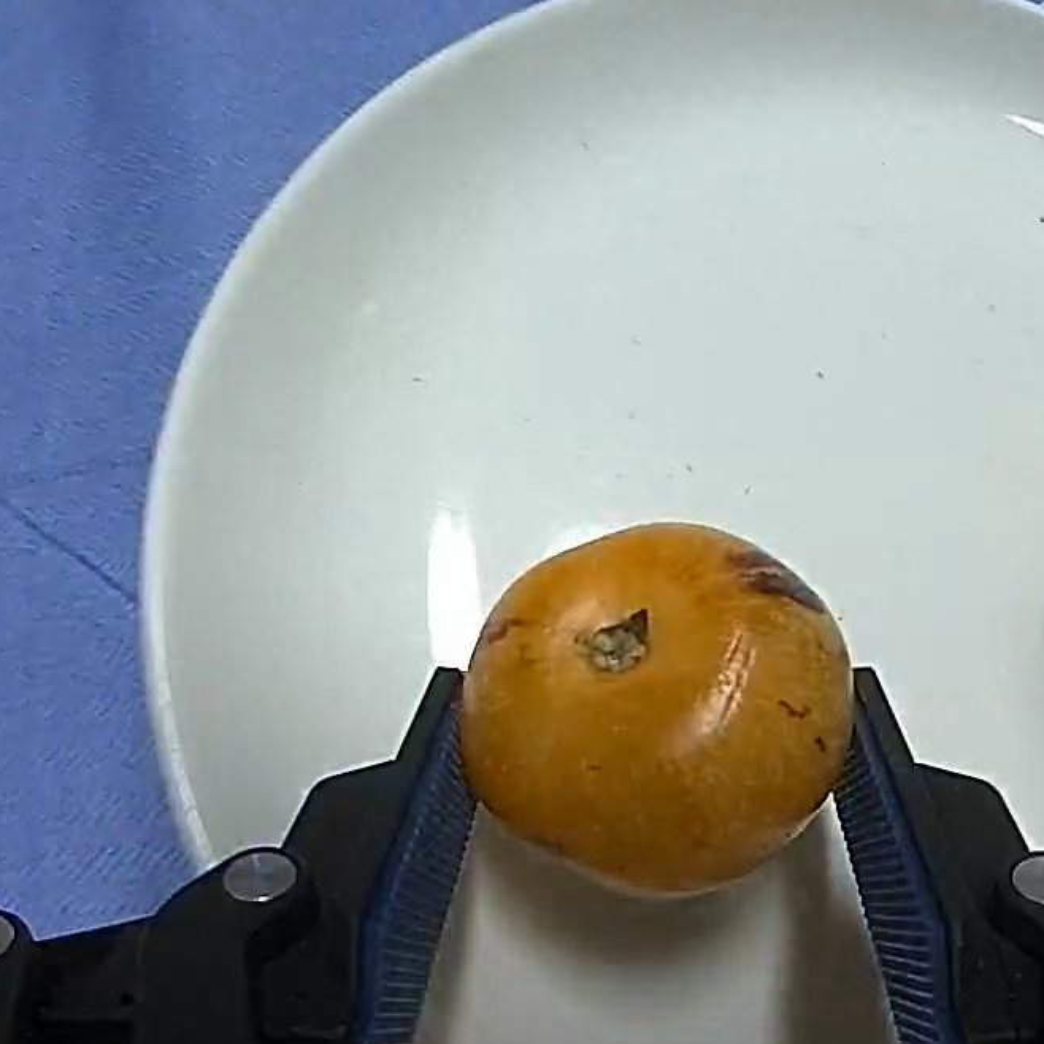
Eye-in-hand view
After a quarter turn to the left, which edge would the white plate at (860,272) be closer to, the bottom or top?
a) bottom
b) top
b) top
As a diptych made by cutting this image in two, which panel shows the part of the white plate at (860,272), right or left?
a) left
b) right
b) right
